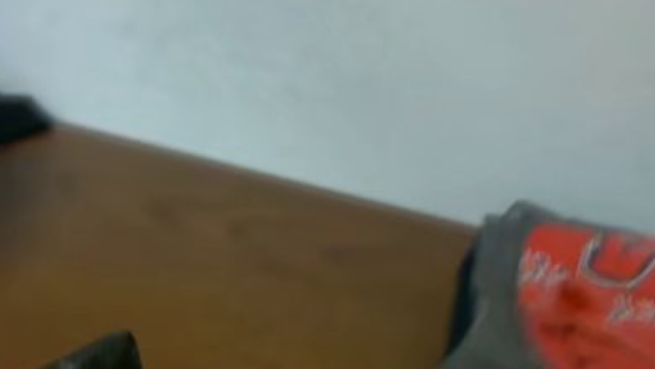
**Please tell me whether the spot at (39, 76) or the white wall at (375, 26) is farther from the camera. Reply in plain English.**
The spot at (39, 76) lies farther out.

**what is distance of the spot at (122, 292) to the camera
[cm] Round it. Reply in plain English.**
About 51 cm from the camera.

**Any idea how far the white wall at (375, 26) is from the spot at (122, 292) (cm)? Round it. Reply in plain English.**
approx 34 cm

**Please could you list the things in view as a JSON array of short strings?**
["brown wooden surface", "pale wall", "grey item with a red area and white markings", "black object at the left edge", "dark grey shape at the bottom left"]

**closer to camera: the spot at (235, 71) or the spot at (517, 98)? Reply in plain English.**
The spot at (517, 98), it seems.

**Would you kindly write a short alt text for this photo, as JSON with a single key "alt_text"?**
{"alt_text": "A blurry view of a brown wooden surface against a pale wall, with a grey and red item at the right and dark objects at the left edge and bottom left."}

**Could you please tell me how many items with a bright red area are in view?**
Just one

